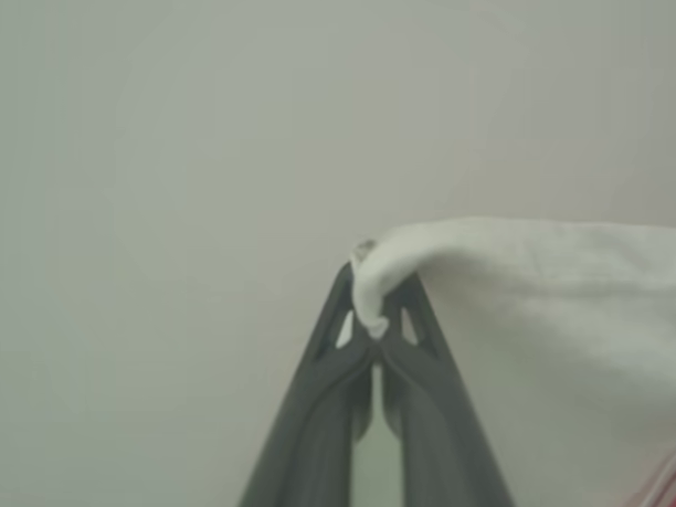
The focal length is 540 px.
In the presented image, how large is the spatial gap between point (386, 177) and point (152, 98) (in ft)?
0.520

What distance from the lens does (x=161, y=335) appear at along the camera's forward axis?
38.1 centimetres

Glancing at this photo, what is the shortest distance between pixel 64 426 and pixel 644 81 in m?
0.479

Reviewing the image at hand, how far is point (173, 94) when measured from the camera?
0.356 meters

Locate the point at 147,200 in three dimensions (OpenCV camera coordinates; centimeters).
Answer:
(-12.2, -3.5, 36.5)

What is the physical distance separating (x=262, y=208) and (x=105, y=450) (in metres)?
0.205

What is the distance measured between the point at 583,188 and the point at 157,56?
30.8cm

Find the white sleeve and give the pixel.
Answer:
[598,341]

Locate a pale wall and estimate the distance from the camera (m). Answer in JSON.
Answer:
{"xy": [22, 77], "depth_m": 0.350}

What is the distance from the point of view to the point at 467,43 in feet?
1.186

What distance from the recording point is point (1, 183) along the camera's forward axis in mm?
357

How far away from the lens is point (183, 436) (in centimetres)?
40.1

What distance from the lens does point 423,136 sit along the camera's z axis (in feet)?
1.212

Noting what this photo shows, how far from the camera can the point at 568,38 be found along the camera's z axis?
0.364 metres

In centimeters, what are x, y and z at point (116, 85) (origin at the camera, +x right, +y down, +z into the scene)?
(-13.9, -10.7, 35.3)

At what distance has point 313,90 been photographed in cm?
36.1
